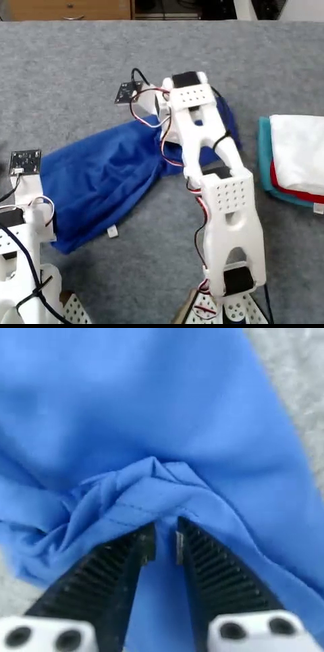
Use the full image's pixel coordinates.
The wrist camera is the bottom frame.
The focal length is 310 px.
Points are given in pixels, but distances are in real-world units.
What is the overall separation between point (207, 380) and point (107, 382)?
32 millimetres

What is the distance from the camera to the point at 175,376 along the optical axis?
9.8 centimetres

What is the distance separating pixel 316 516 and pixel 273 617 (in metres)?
0.05

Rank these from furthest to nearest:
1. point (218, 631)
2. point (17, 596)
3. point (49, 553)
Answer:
1. point (17, 596)
2. point (49, 553)
3. point (218, 631)

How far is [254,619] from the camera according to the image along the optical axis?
77mm

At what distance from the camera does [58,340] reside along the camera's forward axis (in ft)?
0.31

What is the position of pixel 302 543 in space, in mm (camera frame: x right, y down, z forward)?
(56, 21, 120)

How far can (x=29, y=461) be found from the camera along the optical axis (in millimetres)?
114

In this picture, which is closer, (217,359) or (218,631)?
(218,631)

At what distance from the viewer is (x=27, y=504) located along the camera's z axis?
114 millimetres

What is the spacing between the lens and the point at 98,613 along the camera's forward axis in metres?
0.08

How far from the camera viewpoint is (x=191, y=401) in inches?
3.97

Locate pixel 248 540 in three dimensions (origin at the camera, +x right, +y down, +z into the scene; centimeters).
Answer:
(3.4, 2.0, 12.0)

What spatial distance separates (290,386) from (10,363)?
0.301 ft

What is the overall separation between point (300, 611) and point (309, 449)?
0.07 metres

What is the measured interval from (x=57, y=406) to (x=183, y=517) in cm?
6.0

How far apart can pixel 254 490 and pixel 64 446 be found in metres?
0.07

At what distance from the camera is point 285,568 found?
0.415 ft

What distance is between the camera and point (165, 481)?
111mm

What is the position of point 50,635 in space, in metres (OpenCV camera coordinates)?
(-0.026, 0.034, 0.073)

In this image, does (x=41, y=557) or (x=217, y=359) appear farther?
(x=41, y=557)

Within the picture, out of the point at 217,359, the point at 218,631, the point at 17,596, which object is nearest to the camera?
the point at 218,631

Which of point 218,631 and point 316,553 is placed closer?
point 218,631
